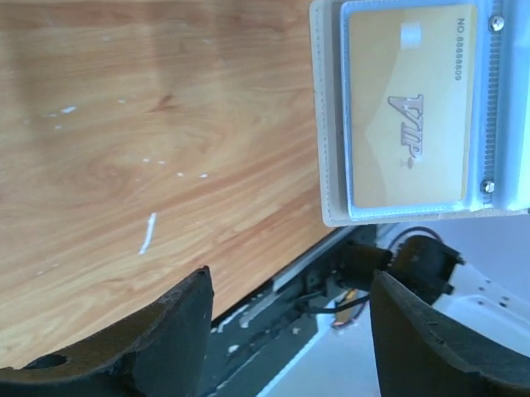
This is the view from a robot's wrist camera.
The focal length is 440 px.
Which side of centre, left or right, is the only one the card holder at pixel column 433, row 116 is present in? Right
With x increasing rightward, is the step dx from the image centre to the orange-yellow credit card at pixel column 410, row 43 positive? Yes
